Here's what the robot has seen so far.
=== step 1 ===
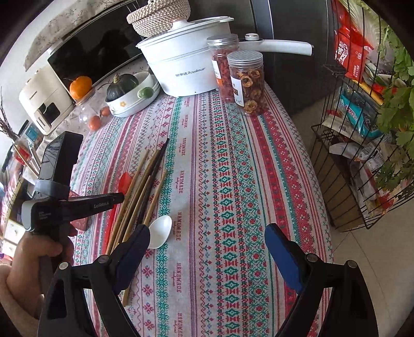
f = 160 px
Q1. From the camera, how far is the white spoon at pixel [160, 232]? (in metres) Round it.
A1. 0.20

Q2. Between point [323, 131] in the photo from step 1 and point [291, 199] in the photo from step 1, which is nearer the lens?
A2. point [291, 199] in the photo from step 1

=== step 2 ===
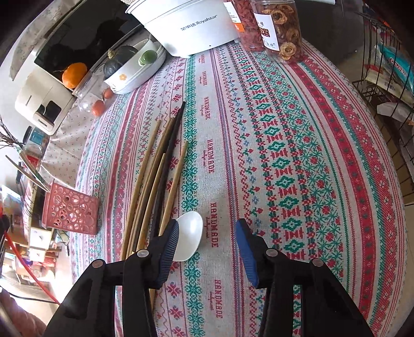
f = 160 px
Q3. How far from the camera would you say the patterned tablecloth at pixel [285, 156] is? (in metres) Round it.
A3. 0.13

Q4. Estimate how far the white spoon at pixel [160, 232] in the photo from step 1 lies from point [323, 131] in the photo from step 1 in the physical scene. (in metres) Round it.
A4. 0.42

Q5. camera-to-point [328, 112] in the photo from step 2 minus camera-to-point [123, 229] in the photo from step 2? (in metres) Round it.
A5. -0.07

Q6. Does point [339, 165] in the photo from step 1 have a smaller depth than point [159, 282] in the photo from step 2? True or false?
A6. false

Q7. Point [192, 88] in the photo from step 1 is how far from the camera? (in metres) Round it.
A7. 0.32

